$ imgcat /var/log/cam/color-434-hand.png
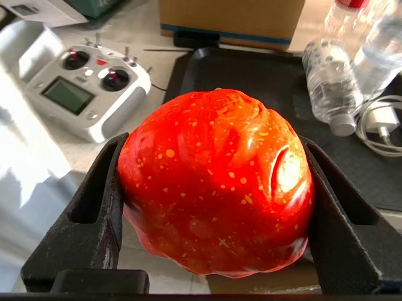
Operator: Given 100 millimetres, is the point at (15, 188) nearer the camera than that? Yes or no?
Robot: no
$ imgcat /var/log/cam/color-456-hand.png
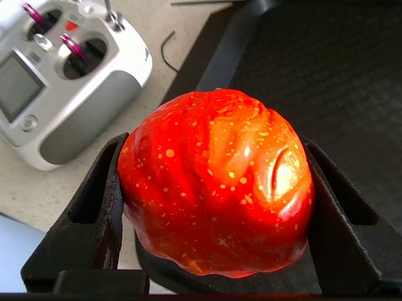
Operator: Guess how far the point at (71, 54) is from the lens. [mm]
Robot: 257 millimetres
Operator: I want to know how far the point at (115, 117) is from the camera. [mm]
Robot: 283 millimetres
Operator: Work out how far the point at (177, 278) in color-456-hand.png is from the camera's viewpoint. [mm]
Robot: 189 millimetres
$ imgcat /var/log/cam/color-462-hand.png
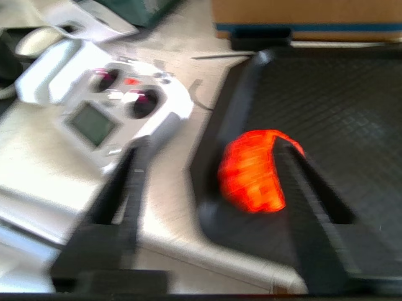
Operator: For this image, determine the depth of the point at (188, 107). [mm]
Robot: 404 millimetres
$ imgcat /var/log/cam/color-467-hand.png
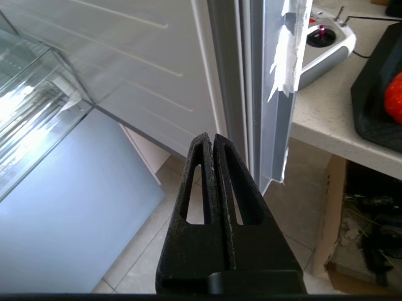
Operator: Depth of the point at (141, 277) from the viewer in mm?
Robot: 1153 millimetres
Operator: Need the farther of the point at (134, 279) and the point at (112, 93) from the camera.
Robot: the point at (134, 279)
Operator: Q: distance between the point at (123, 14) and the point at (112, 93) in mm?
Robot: 217 millimetres
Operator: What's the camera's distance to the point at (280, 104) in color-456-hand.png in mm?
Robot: 238 millimetres
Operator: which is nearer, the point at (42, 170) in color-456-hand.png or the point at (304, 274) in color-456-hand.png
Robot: the point at (304, 274) in color-456-hand.png
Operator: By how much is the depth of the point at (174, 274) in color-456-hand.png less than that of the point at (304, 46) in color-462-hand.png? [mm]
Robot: 217 millimetres
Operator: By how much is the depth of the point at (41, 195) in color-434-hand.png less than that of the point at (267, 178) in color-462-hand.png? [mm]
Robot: 49 millimetres
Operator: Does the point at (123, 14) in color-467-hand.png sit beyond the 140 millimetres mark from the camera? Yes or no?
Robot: yes
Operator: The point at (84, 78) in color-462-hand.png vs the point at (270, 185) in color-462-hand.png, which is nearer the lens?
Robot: the point at (270, 185) in color-462-hand.png
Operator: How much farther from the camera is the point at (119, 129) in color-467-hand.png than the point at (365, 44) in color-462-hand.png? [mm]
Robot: 472 millimetres
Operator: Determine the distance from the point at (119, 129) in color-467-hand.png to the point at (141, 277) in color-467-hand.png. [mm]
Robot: 673 millimetres
